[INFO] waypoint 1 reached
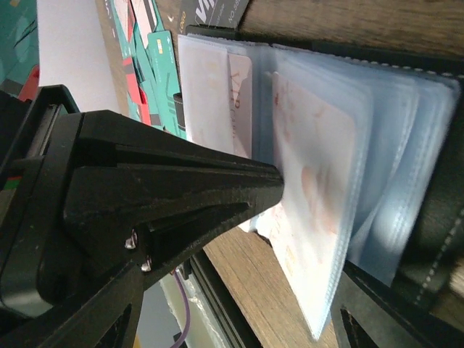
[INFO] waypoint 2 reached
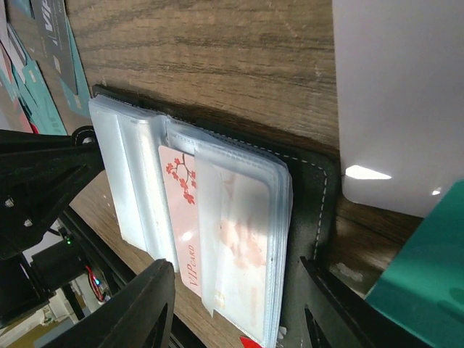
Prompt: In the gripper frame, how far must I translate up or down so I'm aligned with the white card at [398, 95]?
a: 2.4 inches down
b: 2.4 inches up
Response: b

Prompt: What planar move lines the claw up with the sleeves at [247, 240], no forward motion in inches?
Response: 0.2 inches right / 0.3 inches up.

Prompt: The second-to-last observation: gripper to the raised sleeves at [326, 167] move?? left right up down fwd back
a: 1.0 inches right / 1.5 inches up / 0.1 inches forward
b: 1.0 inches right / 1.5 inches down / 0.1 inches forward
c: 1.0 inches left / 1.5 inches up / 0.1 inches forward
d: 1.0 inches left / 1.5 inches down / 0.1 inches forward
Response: a

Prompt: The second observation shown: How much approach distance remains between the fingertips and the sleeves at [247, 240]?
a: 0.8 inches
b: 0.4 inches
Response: b

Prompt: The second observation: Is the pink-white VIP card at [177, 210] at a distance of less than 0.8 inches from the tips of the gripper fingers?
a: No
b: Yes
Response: a

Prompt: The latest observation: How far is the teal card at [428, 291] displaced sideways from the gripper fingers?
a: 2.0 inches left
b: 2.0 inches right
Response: b

